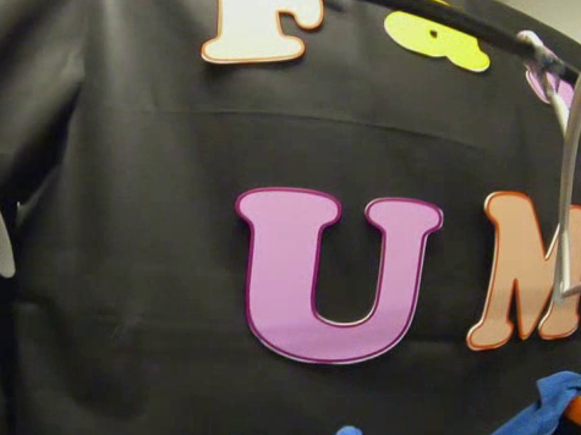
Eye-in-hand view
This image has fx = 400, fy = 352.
> At what distance from the camera does the surface at (x=53, y=91) appear in cm? Number only.
45
> what is distance between the surface at (x=421, y=285) and the surface at (x=53, y=91)
(in cm) Number only.
63
> Let me know the depth of the surface at (x=398, y=150). (in cm) Number only.
60
> depth of the surface at (x=27, y=111)
(in cm) Number only.
41
> I want to know how far the surface at (x=163, y=126) is from the camera. (in cm) Number only.
55
